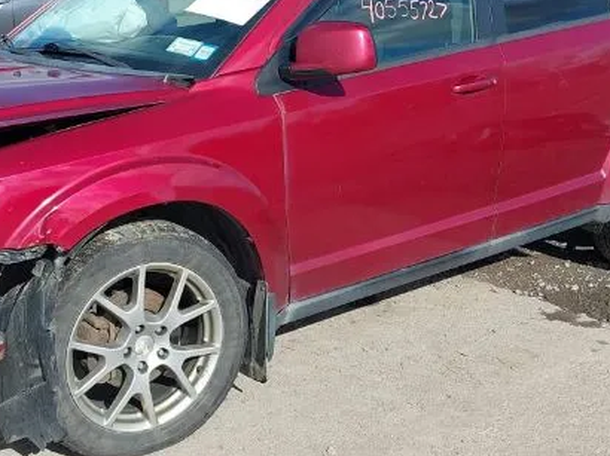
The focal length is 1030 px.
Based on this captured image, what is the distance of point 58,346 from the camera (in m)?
3.28

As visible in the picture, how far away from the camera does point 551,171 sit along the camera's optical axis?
4888 mm

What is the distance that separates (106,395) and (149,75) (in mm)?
1218

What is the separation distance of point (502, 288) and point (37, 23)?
2.70 metres

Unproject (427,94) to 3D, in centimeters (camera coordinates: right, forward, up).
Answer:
(50, 421, 55)

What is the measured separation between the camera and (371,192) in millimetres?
4104

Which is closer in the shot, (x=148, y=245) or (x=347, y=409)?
(x=148, y=245)

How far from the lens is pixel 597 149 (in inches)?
201

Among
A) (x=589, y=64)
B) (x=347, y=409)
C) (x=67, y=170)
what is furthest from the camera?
(x=589, y=64)

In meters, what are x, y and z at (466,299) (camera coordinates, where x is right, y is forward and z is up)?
(0.81, 5.24, -0.36)

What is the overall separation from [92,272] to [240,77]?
926 millimetres

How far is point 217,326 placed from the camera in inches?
146

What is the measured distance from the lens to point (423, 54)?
4257 mm

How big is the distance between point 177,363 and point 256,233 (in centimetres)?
55

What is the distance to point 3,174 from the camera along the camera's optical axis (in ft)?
10.3

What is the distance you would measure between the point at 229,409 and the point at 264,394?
19 centimetres

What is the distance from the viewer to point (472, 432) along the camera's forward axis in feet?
12.8

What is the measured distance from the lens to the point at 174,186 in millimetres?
3442

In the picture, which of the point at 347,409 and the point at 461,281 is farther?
the point at 461,281

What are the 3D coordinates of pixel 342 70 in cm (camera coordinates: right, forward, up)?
(13, 365, 56)

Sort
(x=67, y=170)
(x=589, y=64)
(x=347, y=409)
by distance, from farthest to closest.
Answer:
(x=589, y=64)
(x=347, y=409)
(x=67, y=170)

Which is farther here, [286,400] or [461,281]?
[461,281]

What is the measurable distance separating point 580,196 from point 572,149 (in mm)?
290
